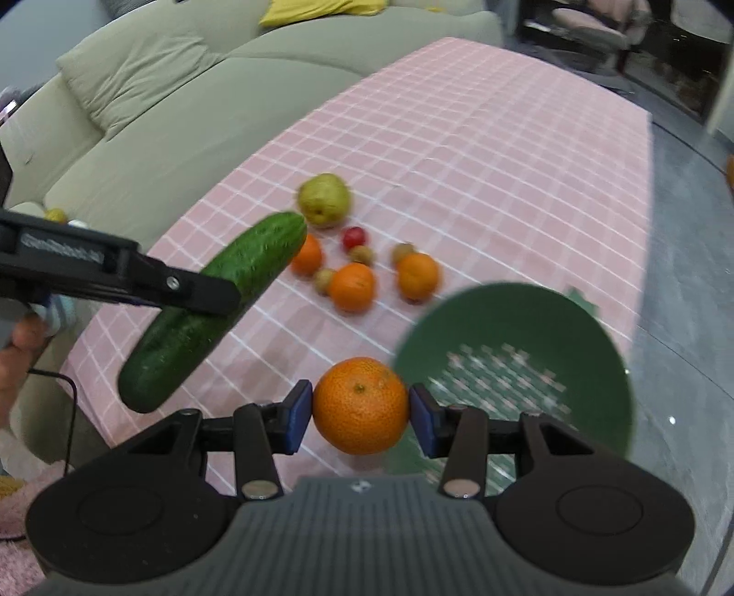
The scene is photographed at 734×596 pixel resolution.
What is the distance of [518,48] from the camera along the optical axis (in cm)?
159.9

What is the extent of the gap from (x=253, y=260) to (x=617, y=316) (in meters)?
0.369

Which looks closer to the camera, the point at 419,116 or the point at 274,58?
the point at 419,116

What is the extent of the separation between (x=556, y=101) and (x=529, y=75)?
0.129 metres

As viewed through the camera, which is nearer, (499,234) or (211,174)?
(499,234)

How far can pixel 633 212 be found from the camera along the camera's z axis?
14.85 inches

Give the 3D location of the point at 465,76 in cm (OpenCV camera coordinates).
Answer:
(21.9, -49.7, 58.6)

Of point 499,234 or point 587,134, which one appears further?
point 587,134

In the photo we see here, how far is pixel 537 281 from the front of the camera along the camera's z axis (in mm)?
340

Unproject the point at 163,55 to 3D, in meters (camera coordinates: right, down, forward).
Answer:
(-0.566, -0.724, 0.649)

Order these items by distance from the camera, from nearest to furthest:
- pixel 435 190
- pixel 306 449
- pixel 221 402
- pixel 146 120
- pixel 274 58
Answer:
1. pixel 306 449
2. pixel 221 402
3. pixel 435 190
4. pixel 146 120
5. pixel 274 58

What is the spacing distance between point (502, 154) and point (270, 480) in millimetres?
519

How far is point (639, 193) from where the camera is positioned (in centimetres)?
39.5

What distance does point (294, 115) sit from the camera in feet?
1.876

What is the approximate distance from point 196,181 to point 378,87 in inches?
15.37

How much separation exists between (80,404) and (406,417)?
43.1 centimetres

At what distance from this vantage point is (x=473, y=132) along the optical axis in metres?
0.474

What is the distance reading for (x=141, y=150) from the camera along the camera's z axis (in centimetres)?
56.4

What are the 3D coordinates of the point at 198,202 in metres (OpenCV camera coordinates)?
(-0.246, -0.161, 0.456)

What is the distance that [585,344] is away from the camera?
24.2 centimetres

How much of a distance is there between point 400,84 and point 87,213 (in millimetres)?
677

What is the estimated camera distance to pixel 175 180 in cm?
49.8

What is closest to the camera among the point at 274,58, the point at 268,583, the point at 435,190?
the point at 268,583
